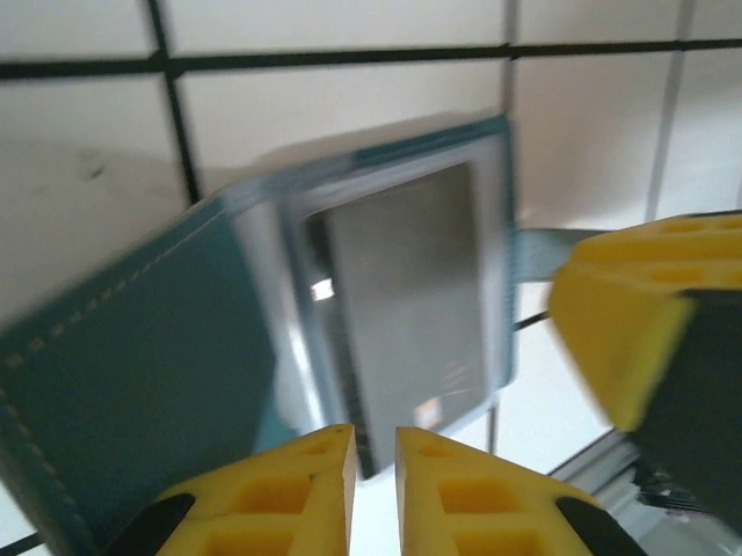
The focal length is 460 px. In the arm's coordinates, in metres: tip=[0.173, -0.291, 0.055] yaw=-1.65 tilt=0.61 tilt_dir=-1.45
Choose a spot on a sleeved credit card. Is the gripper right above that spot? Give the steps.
Sleeved credit card: at (406, 301)
Going straight down, the gripper lands at: (304, 377)
Offset right in the picture ≈ 0.034 m
Offset up in the picture ≈ 0.013 m
Picture right, in the arm's axes = (cos(yaw), sin(yaw)) = (cos(-1.65), sin(-1.65)) = (-0.079, -0.997)
Picture up, in the arm's axes = (-sin(yaw), cos(yaw)) = (0.997, -0.079)
Move = offset right × picture right + offset up × picture up = 0.034 × (-0.079, -0.997) + 0.013 × (0.997, -0.079) = (0.010, -0.035) m
Goal = tip + move = (0.173, -0.291) + (0.010, -0.035) = (0.183, -0.326) m
Distance to move = √(0.010² + (-0.035)²) = 0.036 m
Lined up (within 0.02 m)? 0.036 ≥ 0.02, so no
